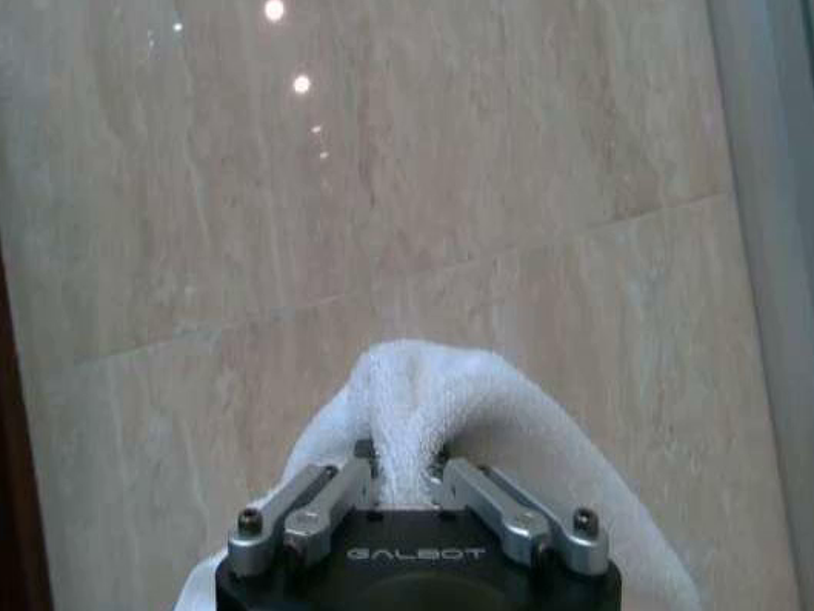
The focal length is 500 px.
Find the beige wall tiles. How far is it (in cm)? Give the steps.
Location: (339, 191)
Endpoints: (8, 281), (748, 281)
Apparent span = 748 - 8 = 740 px
Physical span ≈ 50.9 cm
Depth = focal length × physical span / apparent span = 500 × 50.9 / 740 = 34.4 cm
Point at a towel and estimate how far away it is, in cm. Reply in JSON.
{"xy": [450, 413], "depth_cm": 18.1}
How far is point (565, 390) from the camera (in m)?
0.34
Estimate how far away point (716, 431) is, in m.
0.34
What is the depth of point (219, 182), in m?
0.34
